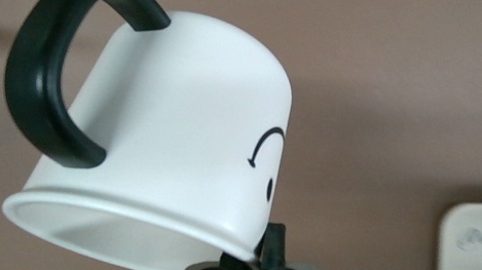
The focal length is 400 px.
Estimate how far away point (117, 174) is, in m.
0.118
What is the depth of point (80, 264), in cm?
43.8
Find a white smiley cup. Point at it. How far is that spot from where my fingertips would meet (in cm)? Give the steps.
Where the fingertips would meet: pixel (256, 260), depth ≈ 16.4 cm
White smiley cup: pixel (151, 182), depth ≈ 11.9 cm
Forward = object depth - fingertip depth = 11.9 - 16.4 = -4.5 cm
Right of the fingertips ≈ -2.9 cm
Down from the fingertips ≈ -4.1 cm
Straight-line distance = √(forward² + right² + down²) = √((-4.5)² + (-2.9)² + (-4.1)²) = 6.7 cm
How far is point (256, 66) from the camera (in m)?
0.155
